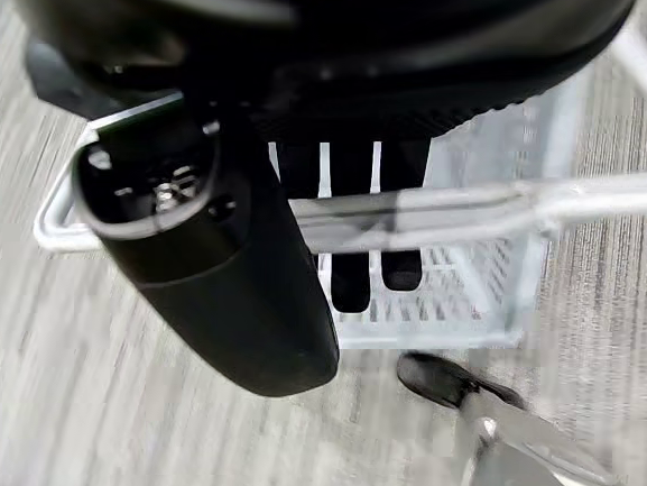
Out of the spot at pixel (477, 428) and the spot at pixel (574, 205), which one is the farther away? -> the spot at pixel (477, 428)
The spot at pixel (510, 213) — depth? Roughly is fine. -> roughly 4 inches
is the camera less than 40 inches away from the spot at pixel (572, 262)
(Y/N) -> Y
Along the viewing direction, how far away is the spot at pixel (47, 120)? Roughly is fine. -> roughly 51 inches
camera to the spot at pixel (54, 295) distance pls
Roughly is fine. -> roughly 40 inches
